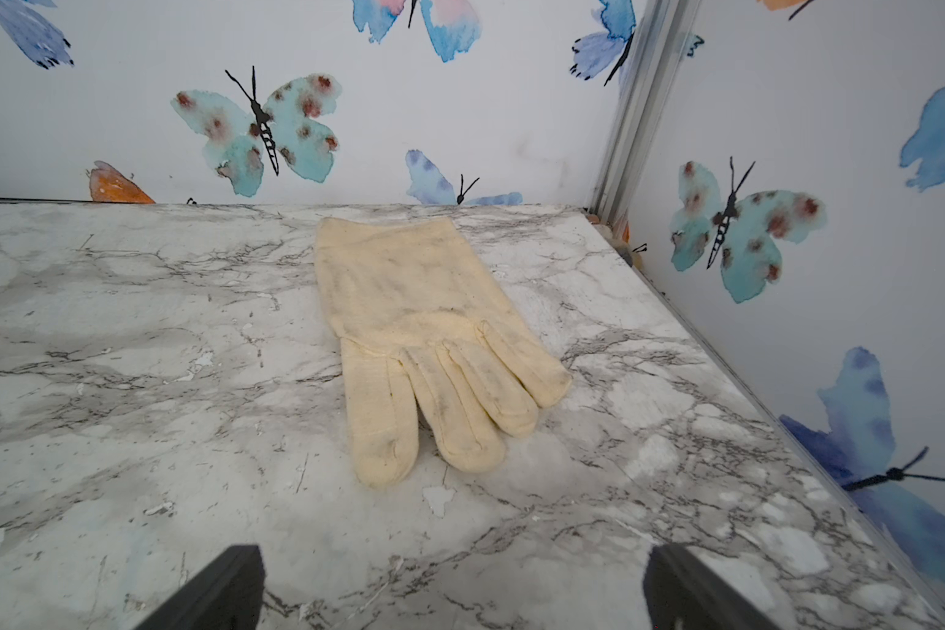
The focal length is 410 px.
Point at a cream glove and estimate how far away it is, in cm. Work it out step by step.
Location: (426, 341)
Edges: (341, 357), (523, 321)
Apparent span = sqrt((523 - 341)^2 + (357 - 321)^2) = 186 px
Real span: about 12.4 cm
Depth = focal length * real span / apparent span = 410 * 12.4 / 186 = 27.3 cm
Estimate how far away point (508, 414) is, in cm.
21.6
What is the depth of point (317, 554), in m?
0.18
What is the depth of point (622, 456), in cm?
22.5
